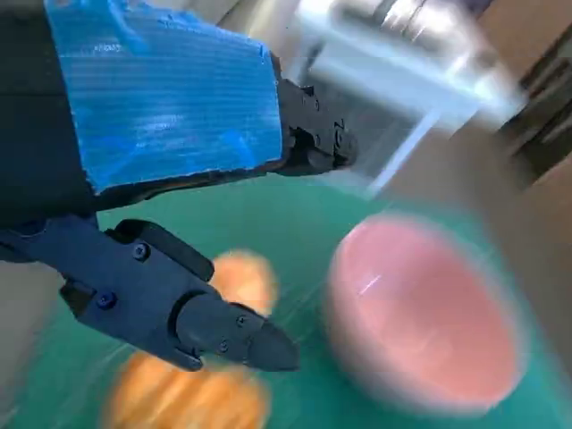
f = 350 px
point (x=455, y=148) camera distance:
8 feet.
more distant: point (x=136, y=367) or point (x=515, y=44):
Point (x=515, y=44).
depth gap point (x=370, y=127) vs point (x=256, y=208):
3 feet.
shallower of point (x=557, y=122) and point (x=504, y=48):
Point (x=557, y=122).
